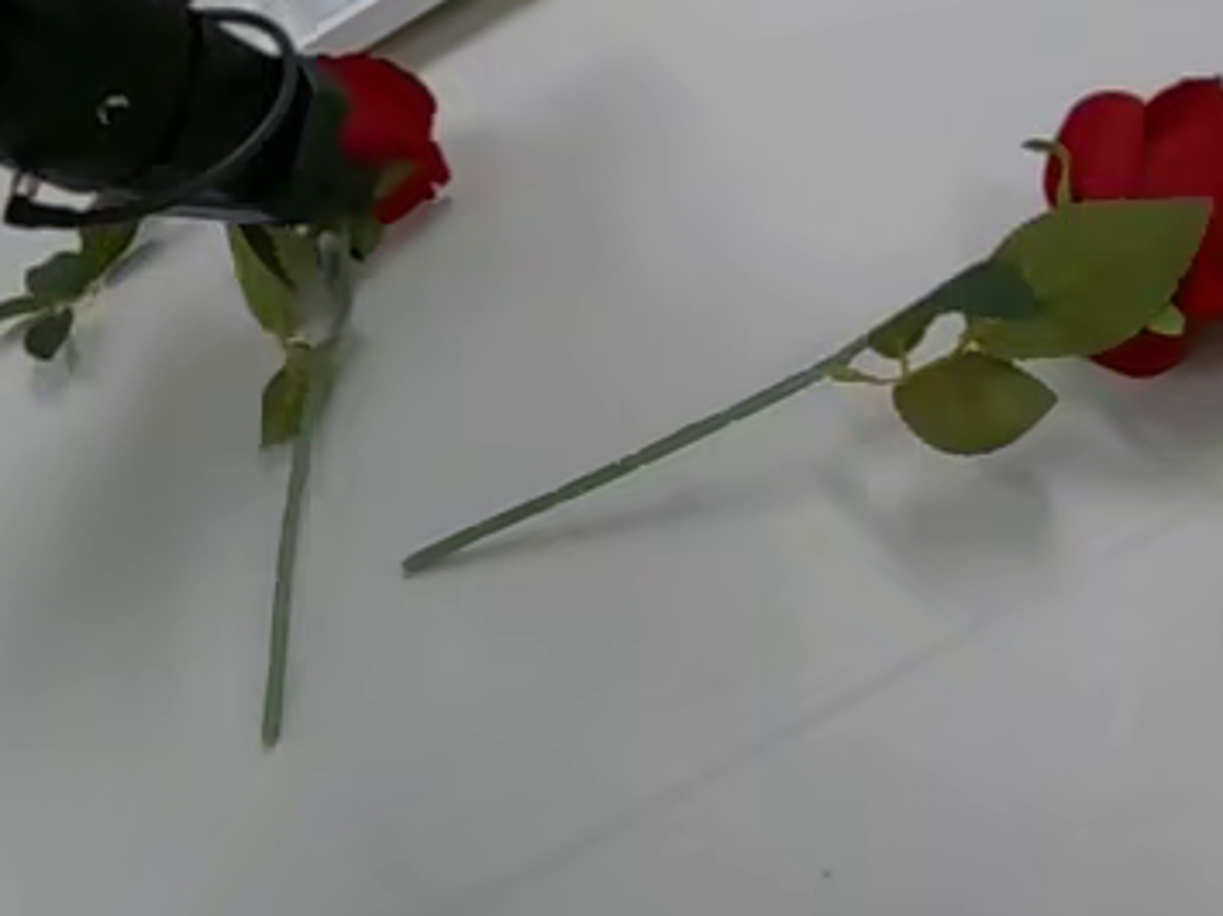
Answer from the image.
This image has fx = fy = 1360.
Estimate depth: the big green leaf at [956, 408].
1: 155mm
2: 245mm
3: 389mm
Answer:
3
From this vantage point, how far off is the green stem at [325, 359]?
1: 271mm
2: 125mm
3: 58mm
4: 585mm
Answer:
4
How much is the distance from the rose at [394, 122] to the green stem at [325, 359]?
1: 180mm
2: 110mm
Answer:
2
